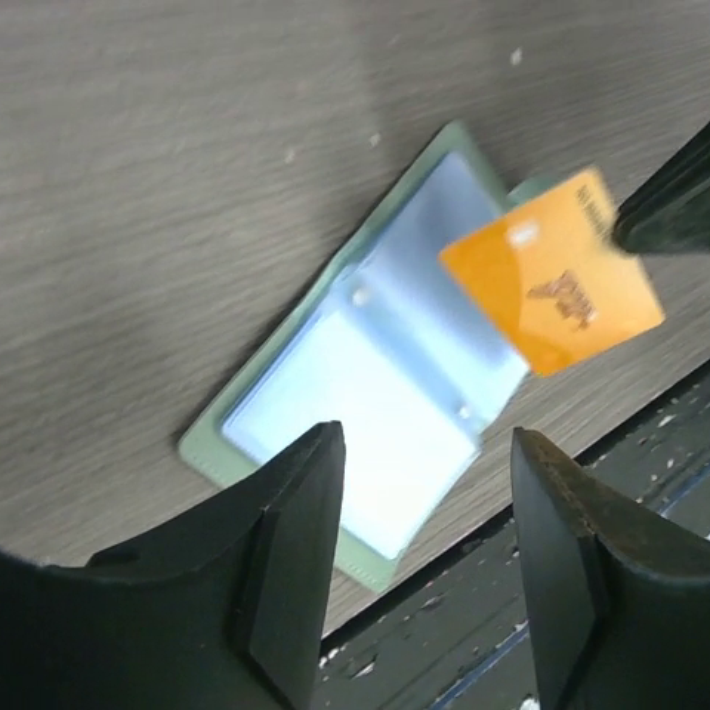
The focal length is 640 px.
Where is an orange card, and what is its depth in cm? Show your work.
Position in the image: (559, 289)
Edge pixels: (487, 314), (615, 250)
Span in the image = √((615 - 487)² + (314 - 250)²) = 143 px
Real span ≈ 4.5 cm
Distance = focal length · real span / span in the image = 640 · 4.5 / 143 = 20.1 cm
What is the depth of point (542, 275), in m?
0.201
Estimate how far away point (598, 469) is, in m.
0.341
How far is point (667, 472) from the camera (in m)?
0.383
